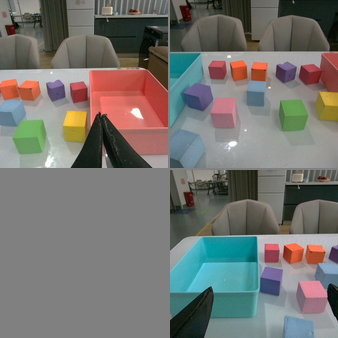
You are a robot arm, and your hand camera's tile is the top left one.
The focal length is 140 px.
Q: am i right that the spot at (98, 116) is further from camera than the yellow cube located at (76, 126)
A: no
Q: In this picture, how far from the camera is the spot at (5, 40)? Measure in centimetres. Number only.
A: 103.1
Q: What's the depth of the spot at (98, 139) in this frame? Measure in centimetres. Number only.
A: 7.2
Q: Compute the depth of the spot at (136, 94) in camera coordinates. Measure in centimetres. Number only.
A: 59.2
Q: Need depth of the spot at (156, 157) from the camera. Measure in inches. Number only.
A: 13.8
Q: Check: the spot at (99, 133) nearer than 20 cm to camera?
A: yes
